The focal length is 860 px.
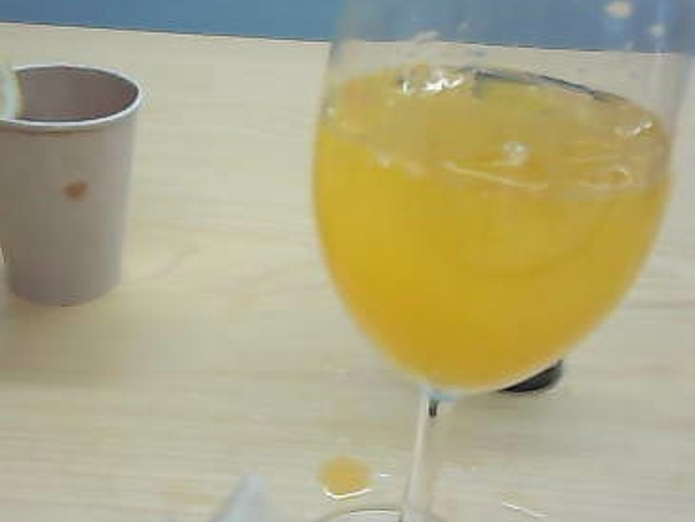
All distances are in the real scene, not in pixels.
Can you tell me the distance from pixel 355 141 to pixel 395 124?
0.011m

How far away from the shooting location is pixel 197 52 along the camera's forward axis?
0.720m

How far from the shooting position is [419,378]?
20.3cm

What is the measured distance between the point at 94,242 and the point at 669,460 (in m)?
0.252

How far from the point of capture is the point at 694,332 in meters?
0.428

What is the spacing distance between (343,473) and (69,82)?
0.717ft

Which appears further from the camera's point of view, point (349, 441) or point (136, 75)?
point (136, 75)

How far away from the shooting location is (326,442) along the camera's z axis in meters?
0.335

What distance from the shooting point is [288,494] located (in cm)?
31.0

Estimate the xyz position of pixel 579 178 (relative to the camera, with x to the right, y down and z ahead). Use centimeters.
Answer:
(4.3, -1.5, 16.5)

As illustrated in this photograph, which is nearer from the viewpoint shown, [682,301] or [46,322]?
[46,322]

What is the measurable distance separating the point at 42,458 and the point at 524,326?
0.670ft

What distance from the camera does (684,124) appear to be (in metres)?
0.663

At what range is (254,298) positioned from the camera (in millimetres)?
413

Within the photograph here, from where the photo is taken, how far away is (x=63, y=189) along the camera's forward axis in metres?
0.354

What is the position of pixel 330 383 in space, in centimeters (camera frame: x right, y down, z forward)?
(-0.7, 5.1, 36.4)

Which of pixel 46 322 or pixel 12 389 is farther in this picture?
pixel 46 322
